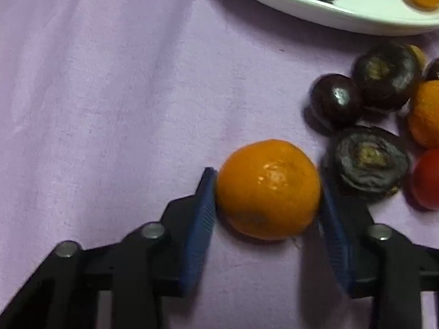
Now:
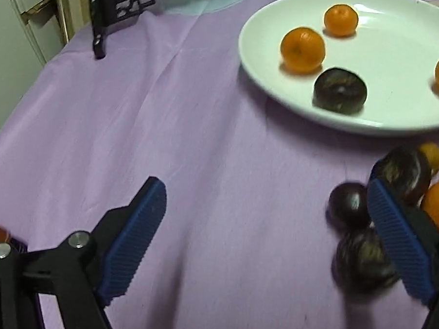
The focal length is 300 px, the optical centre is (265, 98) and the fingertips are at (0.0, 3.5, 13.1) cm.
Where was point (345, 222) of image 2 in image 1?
[329, 122]
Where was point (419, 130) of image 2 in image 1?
[399, 28]
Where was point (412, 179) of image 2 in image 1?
[404, 72]
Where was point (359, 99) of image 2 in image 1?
out of view
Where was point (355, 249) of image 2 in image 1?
[348, 151]
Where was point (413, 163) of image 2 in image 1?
[404, 55]
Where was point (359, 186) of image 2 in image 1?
[344, 78]
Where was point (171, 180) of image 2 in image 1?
[115, 77]
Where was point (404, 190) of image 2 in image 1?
[397, 84]
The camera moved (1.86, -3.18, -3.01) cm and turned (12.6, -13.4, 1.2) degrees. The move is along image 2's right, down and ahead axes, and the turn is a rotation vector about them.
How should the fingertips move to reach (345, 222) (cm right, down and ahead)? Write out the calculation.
Match in image 1: (329, 122)
Lens distortion: noticeable, but triangulation still works here
With the camera's turn undone = (329, 122) rotated by (-12.6, 13.4, -1.2) degrees = (414, 194)
Shift in x = 414 - 345 = 69 px
Pixels from centre = 414 - 265 = 149 px
Depth = (focal length * move right - pixels from centre * move ahead) / shift = (300 * 1.86 - 149 * (-3.01)) / 69 = (558 - (-448.49)) / 69 = 1006.49 / 69 = 14.6 cm
Right of the camera ≈ 4.3 cm
Down from the camera ≈ 6.6 cm
Offset = (right, down, depth) - fingertips = (4.3, 6.6, 14.6) - (0.0, 3.5, 13.1) = (4.3, 3.1, 1.5) cm
Between the fingers? no
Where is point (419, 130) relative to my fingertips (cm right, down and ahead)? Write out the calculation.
Match in image 1: (399, 28)
Lens distortion: noticeable, but triangulation still works here
With the camera's turn undone = (399, 28) rotated by (-12.6, 13.4, -1.2) degrees = (488, 86)
Shift in x = 488 - 419 = 69 px
Pixels from centre = 488 - 265 = 223 px
Depth = (focal length * move right - pixels from centre * move ahead) / shift = (300 * 1.86 - 223 * (-3.01)) / 69 = (558 - (-671.23)) / 69 = 1229.23 / 69 = 17.8 cm
Right of the camera ≈ 10.1 cm
Down from the camera ≈ 2.1 cm
Offset = (right, down, depth) - fingertips = (10.1, 2.1, 17.8) - (0.0, 3.5, 13.1) = (10.1, -1.4, 4.7) cm
Between the fingers? no
